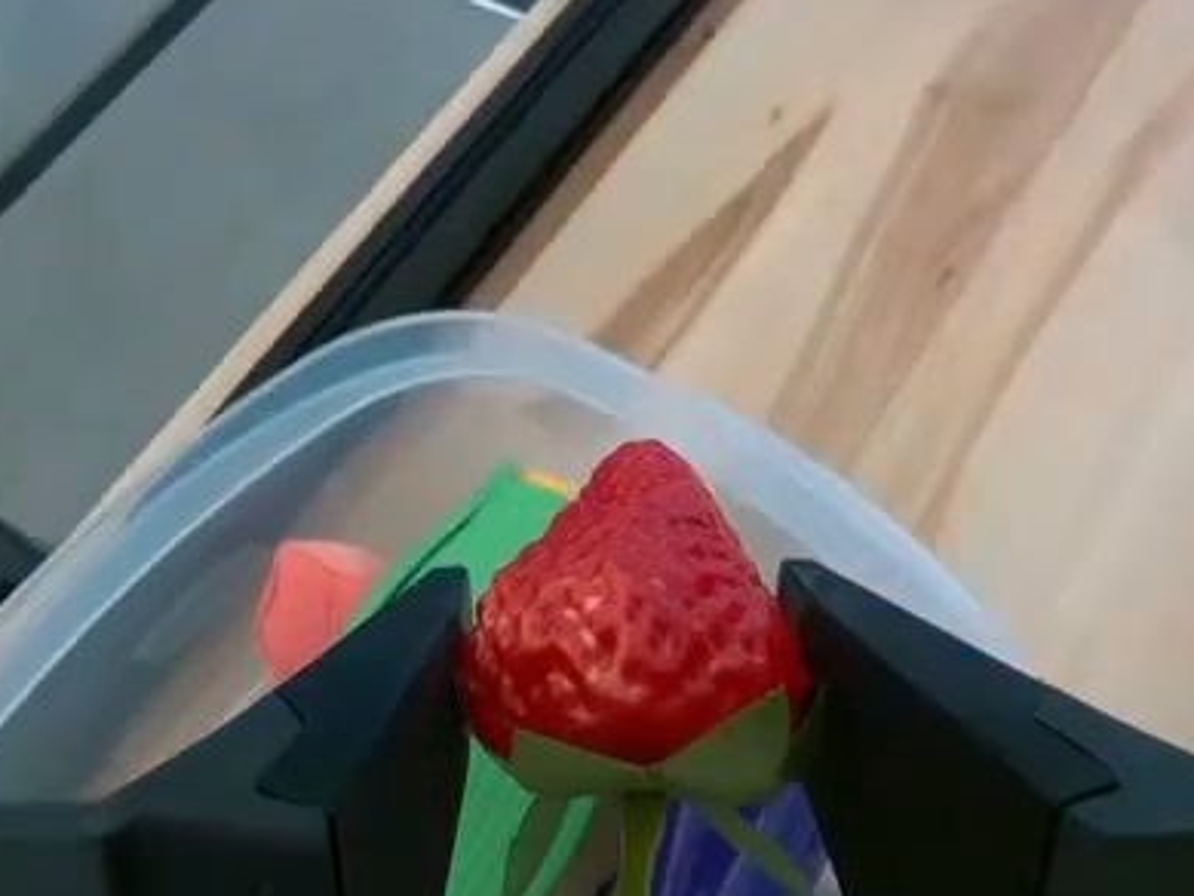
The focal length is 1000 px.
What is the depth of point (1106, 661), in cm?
16.9
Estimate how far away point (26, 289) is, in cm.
147.2
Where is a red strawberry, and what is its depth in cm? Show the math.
Position in the image: (630, 642)
Endpoints: (461, 665), (754, 565)
Size in pixels = √((754 - 461)² + (665 - 565)²) = 310 px
Real size ≈ 2.8 cm
Distance from the camera = focal length · real size / size in pixels = 1000 · 2.8 / 310 = 9.0 cm
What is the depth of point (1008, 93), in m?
0.23
